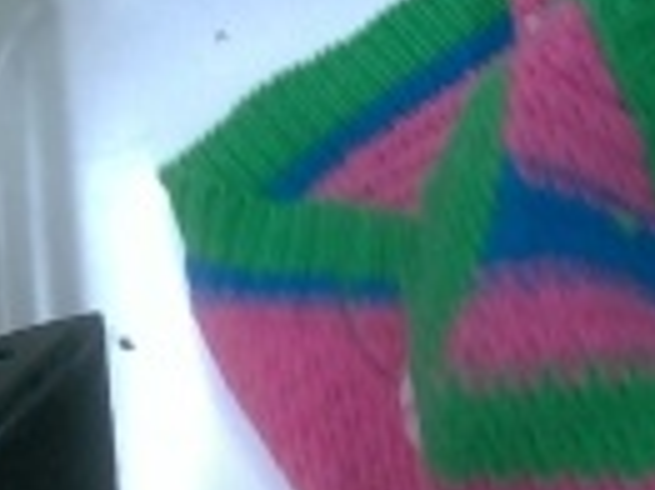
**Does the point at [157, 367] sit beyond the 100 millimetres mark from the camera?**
yep

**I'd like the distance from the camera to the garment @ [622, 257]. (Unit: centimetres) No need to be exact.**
About 15 centimetres from the camera.

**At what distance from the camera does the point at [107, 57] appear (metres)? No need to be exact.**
About 0.26 metres from the camera.

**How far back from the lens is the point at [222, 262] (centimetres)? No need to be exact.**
Roughly 22 centimetres from the viewpoint.

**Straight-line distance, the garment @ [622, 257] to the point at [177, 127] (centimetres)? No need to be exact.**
Close to 12 centimetres.

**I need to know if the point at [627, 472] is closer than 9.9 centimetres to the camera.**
nope

